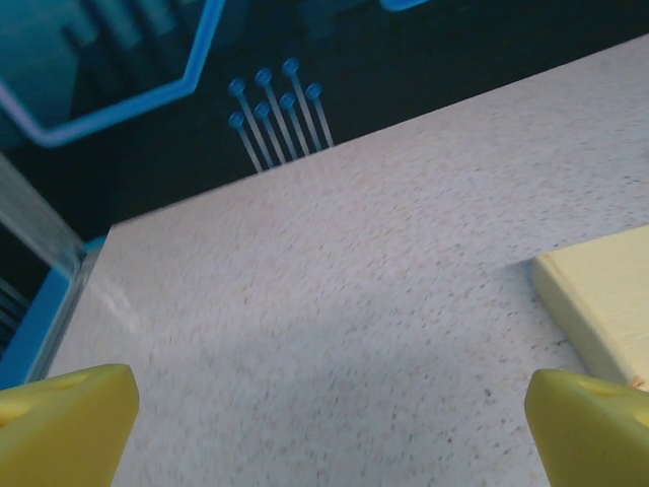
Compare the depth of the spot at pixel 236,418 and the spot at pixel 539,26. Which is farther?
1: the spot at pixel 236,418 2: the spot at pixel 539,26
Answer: 2: the spot at pixel 539,26
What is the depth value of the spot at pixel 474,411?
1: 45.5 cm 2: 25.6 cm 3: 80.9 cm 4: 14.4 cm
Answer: 2: 25.6 cm
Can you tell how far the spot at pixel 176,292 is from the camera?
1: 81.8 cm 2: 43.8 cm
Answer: 2: 43.8 cm
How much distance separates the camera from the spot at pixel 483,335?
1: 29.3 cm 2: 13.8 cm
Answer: 1: 29.3 cm
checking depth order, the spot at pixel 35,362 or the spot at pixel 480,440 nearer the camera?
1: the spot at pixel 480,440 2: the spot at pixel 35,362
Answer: 1: the spot at pixel 480,440
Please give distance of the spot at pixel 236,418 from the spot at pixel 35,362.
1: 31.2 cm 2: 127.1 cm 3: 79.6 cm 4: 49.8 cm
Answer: 1: 31.2 cm
